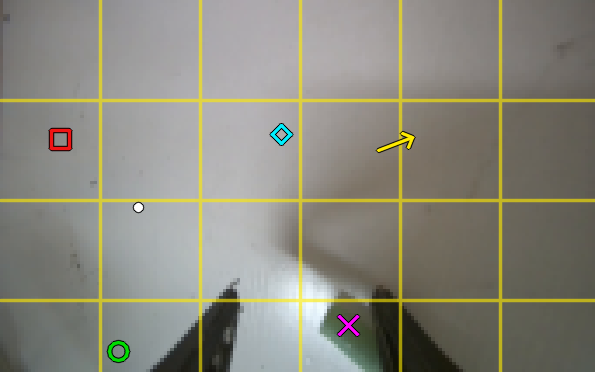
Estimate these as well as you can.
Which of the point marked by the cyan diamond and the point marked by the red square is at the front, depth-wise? The closer one is the point marked by the cyan diamond.
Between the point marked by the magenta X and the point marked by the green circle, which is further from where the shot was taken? The point marked by the green circle is further away.
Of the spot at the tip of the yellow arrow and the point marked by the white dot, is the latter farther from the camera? yes
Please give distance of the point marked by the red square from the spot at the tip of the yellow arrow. Estimated: 0.379 m.
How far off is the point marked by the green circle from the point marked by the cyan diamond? roughly 0.259 m
